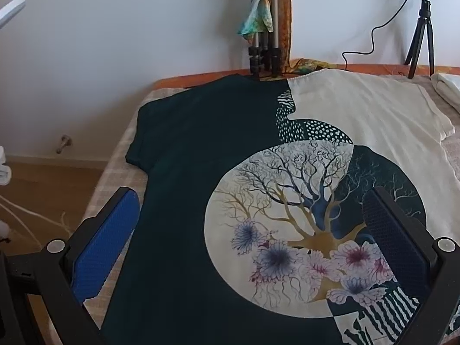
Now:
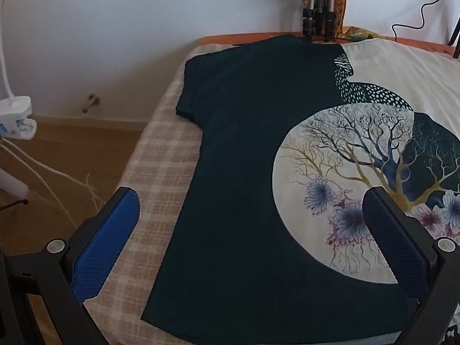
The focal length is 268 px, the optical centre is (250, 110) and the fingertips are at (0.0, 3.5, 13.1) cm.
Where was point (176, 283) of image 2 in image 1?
[123, 311]
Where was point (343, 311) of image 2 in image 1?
[263, 341]
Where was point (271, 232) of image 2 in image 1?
[201, 271]
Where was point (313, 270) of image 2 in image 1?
[237, 304]
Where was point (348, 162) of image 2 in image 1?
[277, 203]
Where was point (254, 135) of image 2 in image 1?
[192, 180]
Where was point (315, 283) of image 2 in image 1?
[239, 316]
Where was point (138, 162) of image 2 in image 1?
[94, 207]
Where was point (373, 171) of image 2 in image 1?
[301, 211]
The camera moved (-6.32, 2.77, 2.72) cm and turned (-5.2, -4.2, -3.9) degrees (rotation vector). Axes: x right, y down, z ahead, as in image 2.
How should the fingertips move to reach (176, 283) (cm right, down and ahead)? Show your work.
Match in image 1: (123, 311)
Lens distortion: too large to triangulate
Depth by eye ≈ 19.2 cm
Right of the camera ≈ -6.5 cm
Down from the camera ≈ 15.1 cm
Offset = (right, down, depth) - fingertips = (-6.5, 15.1, 19.2) - (0.0, 3.5, 13.1) = (-6.5, 11.6, 6.1) cm
Between the fingers? no
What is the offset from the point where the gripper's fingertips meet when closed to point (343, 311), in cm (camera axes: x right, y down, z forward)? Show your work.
Match in image 1: (263, 341)
Lens distortion: too large to triangulate
Depth by eye ≈ 15.9 cm
Right of the camera ≈ 7.4 cm
Down from the camera ≈ 16.0 cm
Offset = (right, down, depth) - fingertips = (7.4, 16.0, 15.9) - (0.0, 3.5, 13.1) = (7.4, 12.5, 2.8) cm
Between the fingers? no
